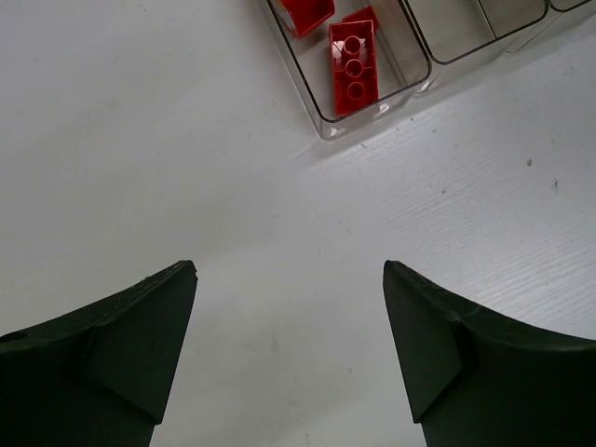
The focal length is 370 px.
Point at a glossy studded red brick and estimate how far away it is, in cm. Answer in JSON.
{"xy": [352, 39], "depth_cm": 26.2}
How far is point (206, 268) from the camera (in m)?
0.300
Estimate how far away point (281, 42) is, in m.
0.292
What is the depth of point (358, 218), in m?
0.294
